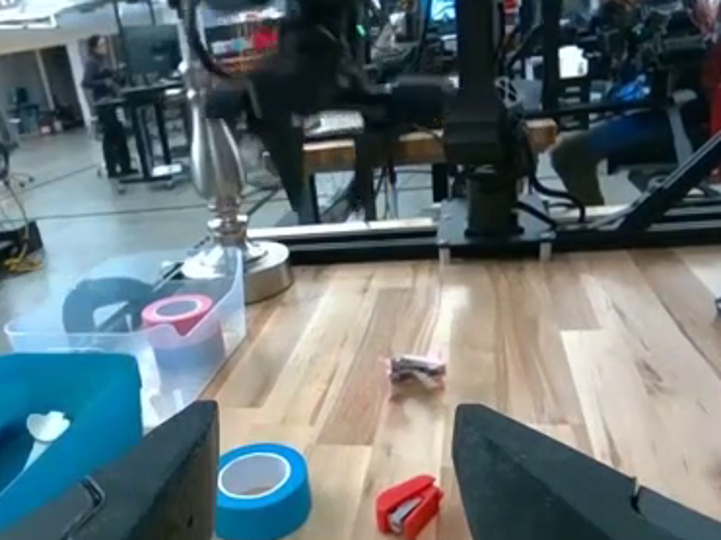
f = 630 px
Input: To place the red stapler seen at (x=409, y=502) at the blue tape roll seen at (x=263, y=471), which direction across the image would it travel, left or right?
Output: left
Input: fingertips short of the red stapler seen at (x=409, y=502) after moving the gripper 40 cm forward? Write 1 for yes and 0 for no.
Output: 0
